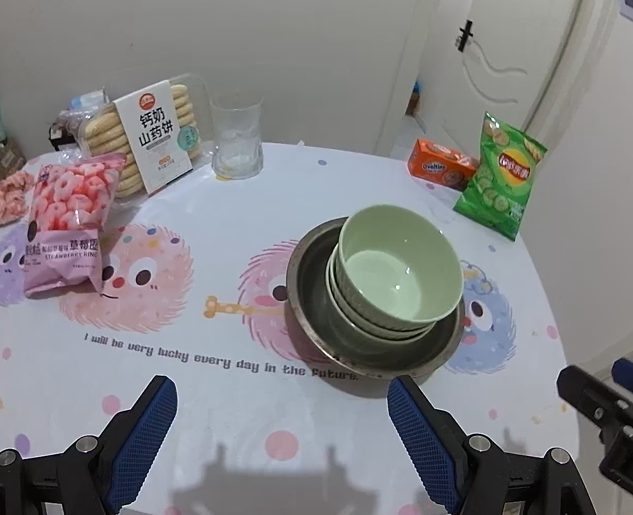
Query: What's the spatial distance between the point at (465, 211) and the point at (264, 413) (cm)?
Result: About 42.3 centimeters.
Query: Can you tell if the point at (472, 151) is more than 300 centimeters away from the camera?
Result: No
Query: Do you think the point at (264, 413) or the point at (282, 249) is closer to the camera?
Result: It looks like the point at (264, 413) is nearer.
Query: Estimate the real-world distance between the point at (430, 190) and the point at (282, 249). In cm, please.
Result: That's roughly 29.3 centimeters.
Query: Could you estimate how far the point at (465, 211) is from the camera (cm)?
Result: Close to 47.2 centimeters.
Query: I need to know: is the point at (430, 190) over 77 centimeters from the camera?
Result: No
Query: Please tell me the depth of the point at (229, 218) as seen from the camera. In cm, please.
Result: The depth is 38.8 centimeters.
